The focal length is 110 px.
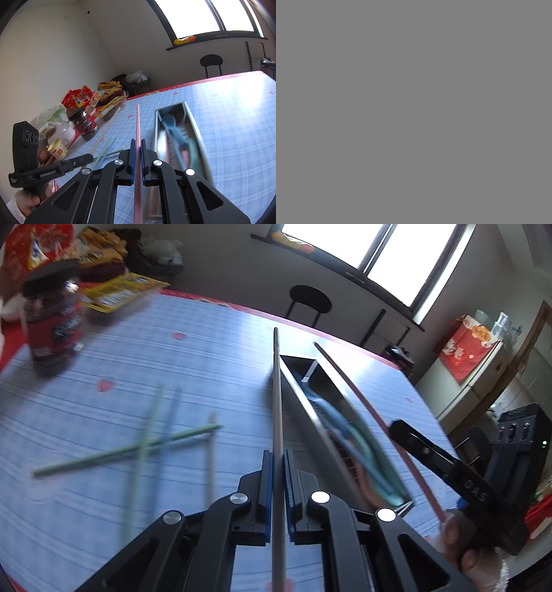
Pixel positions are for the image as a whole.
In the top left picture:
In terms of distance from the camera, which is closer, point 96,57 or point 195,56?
point 195,56

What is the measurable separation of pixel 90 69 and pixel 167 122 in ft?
3.657

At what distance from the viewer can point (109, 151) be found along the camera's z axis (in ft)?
1.044

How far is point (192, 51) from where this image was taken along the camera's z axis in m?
0.873

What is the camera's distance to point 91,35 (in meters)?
1.039

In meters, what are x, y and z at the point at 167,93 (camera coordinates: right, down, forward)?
(0.143, -0.098, 0.480)

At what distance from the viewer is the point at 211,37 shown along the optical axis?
0.681 metres

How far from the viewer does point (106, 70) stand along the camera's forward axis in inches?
49.51

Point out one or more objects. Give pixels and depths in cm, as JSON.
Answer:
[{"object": "tray", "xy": [192, 119], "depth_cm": 21.4}, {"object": "beige chopstick", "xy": [103, 133], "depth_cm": 44.1}, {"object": "yellow mug", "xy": [58, 149], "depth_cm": 37.6}]

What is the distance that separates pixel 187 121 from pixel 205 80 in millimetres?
308

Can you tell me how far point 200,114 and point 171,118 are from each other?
0.089 metres

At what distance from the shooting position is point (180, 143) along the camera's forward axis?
0.192 m

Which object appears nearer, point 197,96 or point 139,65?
point 197,96

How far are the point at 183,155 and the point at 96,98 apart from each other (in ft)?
3.048

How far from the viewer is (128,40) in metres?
1.071

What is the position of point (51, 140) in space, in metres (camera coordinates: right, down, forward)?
(-0.479, 0.141, 0.434)

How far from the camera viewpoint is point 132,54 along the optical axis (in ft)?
3.845

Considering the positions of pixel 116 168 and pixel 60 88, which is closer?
pixel 116 168
